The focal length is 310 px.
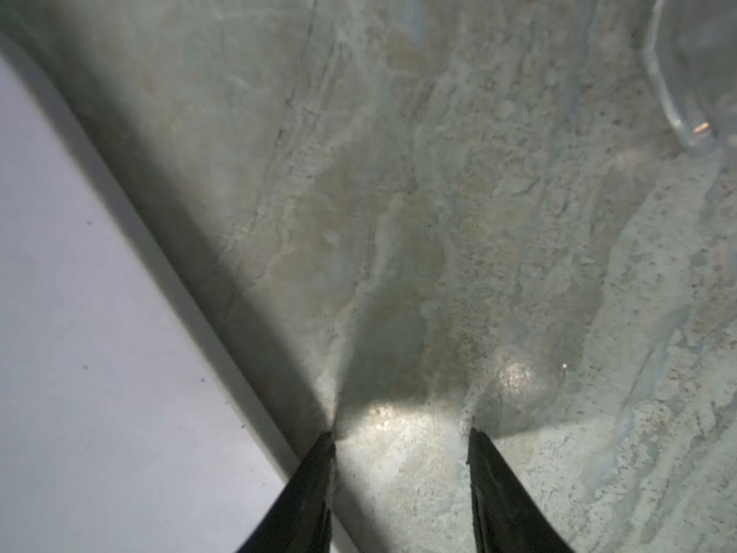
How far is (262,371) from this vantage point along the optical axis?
0.100m

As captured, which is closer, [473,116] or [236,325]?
[473,116]

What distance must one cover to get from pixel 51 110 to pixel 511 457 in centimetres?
15.5

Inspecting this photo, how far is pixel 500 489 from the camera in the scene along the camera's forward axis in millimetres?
68

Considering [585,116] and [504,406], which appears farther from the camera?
[504,406]

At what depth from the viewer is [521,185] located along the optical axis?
0.076 metres

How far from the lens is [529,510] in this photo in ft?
0.206

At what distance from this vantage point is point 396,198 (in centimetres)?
8.1

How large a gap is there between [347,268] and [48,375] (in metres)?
0.097

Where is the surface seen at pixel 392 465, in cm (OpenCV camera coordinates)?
(0.9, 5.9, 10.4)

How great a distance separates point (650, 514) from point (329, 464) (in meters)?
0.109

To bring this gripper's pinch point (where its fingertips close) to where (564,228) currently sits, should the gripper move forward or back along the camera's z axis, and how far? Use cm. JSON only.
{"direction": "back", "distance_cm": 1.7}

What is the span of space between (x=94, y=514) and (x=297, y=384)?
3.44 inches

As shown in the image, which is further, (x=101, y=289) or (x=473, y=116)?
(x=101, y=289)

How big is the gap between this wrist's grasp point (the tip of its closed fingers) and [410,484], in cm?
2.0

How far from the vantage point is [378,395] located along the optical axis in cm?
9.7

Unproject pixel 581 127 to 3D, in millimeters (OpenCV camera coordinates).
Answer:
(52, -34, 71)

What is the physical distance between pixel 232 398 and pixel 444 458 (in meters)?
0.070

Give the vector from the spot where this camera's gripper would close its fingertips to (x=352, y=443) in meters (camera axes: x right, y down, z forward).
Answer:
(-0.014, 0.002, 0.009)

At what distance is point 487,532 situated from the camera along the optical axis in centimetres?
7.7

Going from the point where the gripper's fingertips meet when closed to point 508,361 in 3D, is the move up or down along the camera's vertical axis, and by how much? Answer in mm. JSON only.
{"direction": "up", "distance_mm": 26}

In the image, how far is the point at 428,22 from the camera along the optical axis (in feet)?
0.229

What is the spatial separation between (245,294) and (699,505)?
0.160m

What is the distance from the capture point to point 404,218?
0.269 ft

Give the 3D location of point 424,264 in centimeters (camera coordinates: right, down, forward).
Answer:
(1.6, -0.3, 8.5)
